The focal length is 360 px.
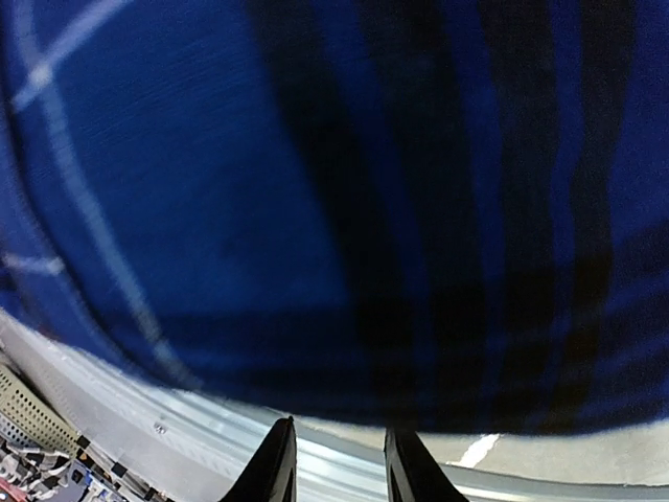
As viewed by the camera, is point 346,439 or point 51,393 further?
point 51,393

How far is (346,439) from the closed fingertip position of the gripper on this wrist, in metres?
0.064

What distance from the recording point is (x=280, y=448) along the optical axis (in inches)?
2.93

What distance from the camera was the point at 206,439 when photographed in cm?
20.8

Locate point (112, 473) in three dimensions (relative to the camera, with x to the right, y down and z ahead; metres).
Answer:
(-0.448, 0.446, 0.518)

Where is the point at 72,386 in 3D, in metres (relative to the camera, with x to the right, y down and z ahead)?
(-0.301, 0.156, 0.310)

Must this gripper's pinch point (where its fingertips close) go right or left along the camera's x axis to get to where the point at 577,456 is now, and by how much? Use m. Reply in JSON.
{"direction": "right", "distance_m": 0.100}

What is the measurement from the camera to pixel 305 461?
0.173 metres

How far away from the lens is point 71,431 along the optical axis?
0.579m

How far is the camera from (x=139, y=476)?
1.672 ft

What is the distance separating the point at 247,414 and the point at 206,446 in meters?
0.089

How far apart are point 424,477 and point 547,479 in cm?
11.7

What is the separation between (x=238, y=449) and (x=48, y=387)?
477 millimetres

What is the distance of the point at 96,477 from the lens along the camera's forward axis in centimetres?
216.5

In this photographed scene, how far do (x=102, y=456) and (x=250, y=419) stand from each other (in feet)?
2.292

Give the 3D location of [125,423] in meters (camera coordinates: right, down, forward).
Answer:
(-0.207, 0.170, 0.281)

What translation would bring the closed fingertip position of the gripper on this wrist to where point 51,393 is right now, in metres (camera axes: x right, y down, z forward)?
(-0.491, 0.195, 0.349)

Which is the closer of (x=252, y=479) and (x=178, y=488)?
(x=252, y=479)

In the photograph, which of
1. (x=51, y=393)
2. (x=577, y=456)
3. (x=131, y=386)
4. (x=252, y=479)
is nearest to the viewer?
(x=252, y=479)

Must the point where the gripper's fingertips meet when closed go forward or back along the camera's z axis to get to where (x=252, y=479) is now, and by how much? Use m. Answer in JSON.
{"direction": "back", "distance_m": 0.031}

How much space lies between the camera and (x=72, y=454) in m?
0.559

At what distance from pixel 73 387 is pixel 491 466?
0.417 m

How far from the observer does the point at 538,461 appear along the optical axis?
0.116 meters

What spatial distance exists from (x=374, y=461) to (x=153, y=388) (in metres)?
0.143

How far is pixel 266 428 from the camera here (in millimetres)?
165

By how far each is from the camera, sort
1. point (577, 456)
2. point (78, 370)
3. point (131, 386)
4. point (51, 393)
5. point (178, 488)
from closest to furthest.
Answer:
point (577, 456), point (131, 386), point (78, 370), point (178, 488), point (51, 393)

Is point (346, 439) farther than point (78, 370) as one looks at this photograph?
No
